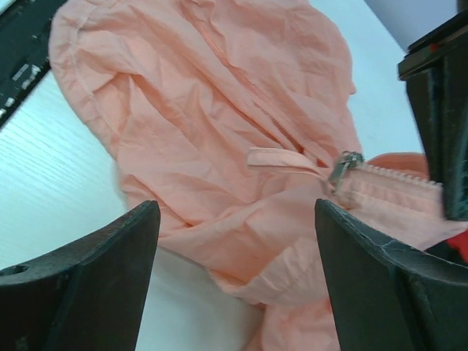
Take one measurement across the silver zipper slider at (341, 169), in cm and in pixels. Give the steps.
Real size: about 2.3 cm
Endpoints: (330, 182), (357, 152)
Apparent size = sqrt((357 - 330)^2 + (182 - 152)^2) = 40 px
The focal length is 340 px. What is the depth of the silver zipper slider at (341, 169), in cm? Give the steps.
Distance from the camera = focal length * real size / apparent size = 340 * 2.3 / 40 = 19.5 cm
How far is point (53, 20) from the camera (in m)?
0.301
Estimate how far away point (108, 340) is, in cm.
9.2
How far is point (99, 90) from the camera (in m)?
0.313
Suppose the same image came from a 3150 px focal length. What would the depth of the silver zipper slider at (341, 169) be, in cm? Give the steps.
Distance from the camera = focal length * real size / apparent size = 3150 * 2.3 / 40 = 181.1 cm
